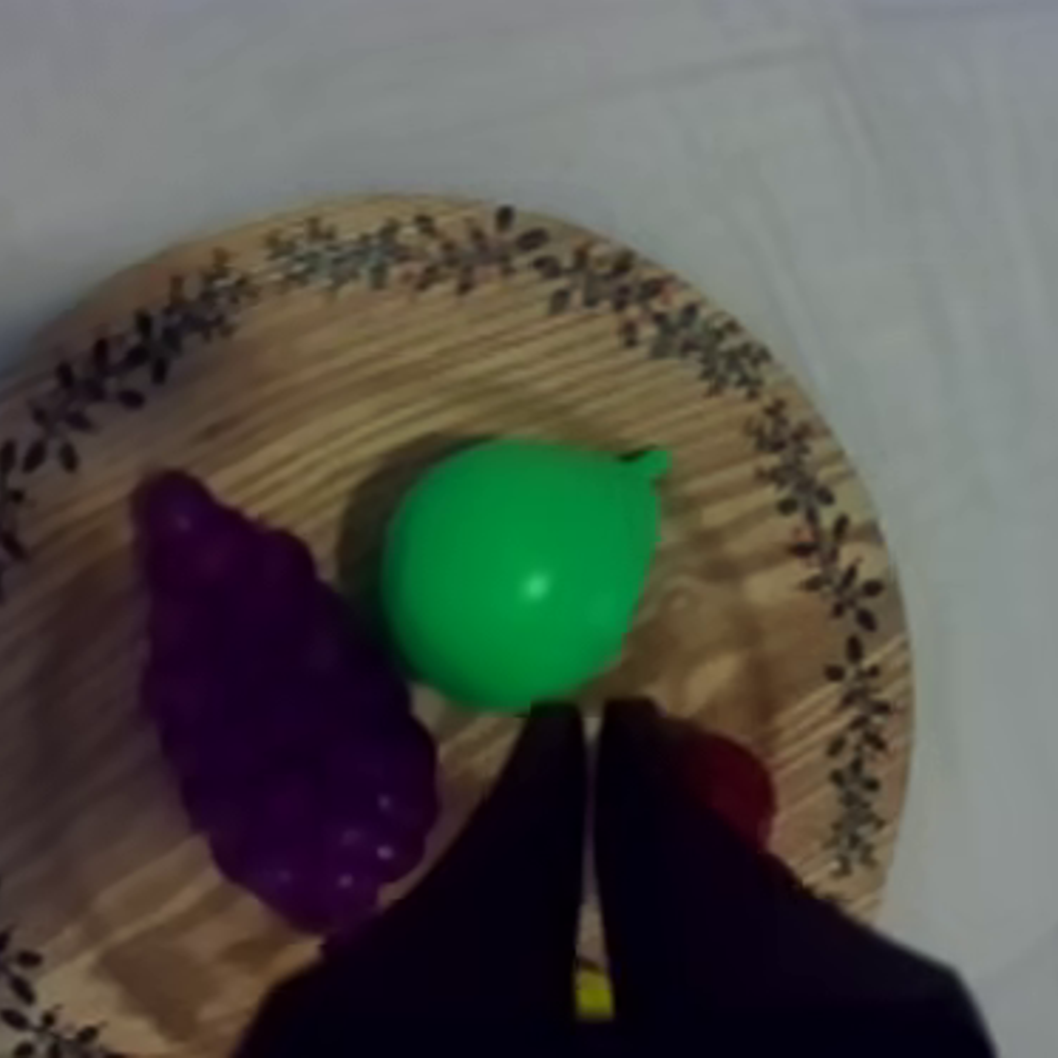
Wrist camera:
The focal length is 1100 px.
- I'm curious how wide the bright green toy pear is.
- My estimate is 6.8 cm.
